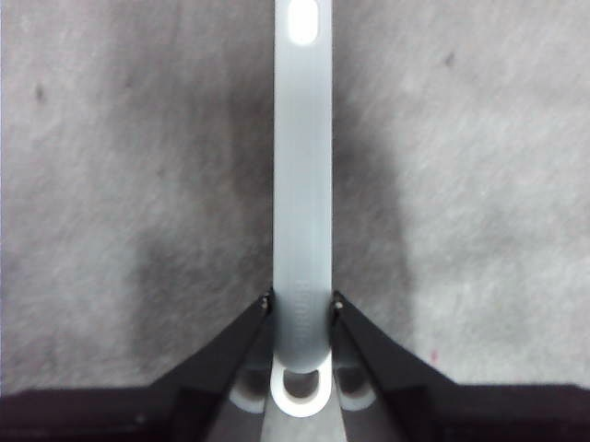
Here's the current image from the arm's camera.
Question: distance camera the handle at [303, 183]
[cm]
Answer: Approximately 11.6 centimetres

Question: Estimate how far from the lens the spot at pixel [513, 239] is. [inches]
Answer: Approximately 6.2 inches

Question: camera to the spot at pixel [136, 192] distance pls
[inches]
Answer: Approximately 5.5 inches

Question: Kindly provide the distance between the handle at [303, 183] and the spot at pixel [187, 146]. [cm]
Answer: Approximately 5.3 centimetres

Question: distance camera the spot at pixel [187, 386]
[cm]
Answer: Approximately 7.8 centimetres

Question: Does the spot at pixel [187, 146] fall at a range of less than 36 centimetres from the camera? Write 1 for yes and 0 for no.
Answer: 1

